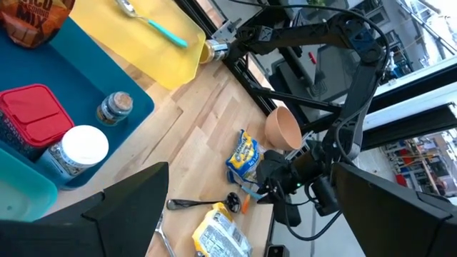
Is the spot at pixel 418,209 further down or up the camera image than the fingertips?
Down
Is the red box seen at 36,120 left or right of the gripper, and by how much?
21.7 centimeters left
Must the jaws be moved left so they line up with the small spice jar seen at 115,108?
Yes
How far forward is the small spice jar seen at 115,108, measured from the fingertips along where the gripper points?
24.0 centimeters
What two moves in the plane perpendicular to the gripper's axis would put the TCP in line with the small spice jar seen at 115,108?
18.4 centimeters left / 3.1 centimeters down
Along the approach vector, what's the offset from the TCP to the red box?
13.4 centimeters
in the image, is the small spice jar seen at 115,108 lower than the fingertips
No
